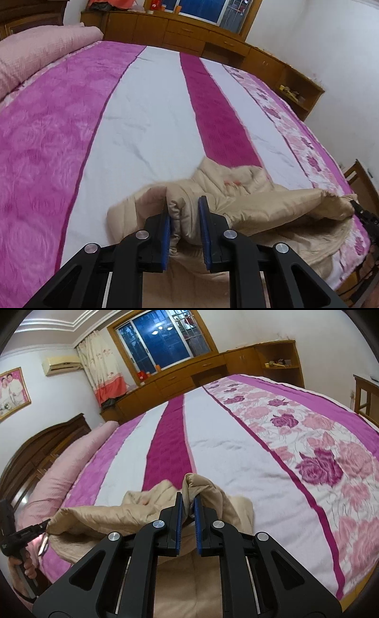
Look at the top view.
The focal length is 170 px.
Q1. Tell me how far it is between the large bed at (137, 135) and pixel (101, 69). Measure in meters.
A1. 0.49 metres

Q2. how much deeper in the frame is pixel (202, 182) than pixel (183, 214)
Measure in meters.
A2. 0.23 metres

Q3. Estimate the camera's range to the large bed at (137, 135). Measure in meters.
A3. 0.40 metres

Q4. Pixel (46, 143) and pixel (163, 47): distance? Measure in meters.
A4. 1.98 metres

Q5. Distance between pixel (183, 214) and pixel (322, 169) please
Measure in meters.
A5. 0.76 metres

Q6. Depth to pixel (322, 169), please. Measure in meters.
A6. 0.58 metres

